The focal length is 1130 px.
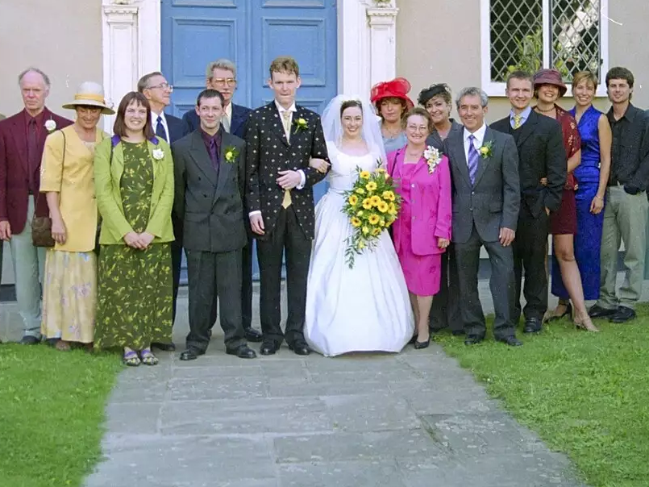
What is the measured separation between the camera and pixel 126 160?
24.6 feet

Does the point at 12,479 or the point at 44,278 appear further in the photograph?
the point at 44,278

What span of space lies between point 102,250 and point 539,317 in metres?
3.24

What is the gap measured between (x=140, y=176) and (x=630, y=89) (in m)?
3.88

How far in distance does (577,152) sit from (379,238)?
1776mm

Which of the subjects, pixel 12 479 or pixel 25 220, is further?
pixel 25 220

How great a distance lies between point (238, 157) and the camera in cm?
773

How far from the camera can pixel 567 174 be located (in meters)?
8.28

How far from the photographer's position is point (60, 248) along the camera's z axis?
775cm

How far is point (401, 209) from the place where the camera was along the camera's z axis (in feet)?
26.7

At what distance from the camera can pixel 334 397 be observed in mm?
6564

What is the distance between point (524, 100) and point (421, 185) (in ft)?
3.32

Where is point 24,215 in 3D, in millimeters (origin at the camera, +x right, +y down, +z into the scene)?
(-2107, -197, 7913)

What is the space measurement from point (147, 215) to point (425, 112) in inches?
83.2

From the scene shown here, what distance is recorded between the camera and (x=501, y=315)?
806 centimetres

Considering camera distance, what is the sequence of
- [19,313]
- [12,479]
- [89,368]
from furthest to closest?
[19,313] > [89,368] > [12,479]

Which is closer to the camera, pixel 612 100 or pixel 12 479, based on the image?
pixel 12 479

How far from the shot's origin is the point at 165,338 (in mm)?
7687

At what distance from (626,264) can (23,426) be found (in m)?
5.25

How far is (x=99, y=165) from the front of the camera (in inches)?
296

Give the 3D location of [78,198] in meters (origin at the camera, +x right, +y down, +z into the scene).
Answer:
(-1.68, -0.31, 7.69)

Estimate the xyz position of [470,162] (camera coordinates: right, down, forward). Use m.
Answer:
(1.05, -0.59, 8.11)

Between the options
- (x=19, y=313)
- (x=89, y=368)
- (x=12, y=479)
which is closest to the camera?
(x=12, y=479)
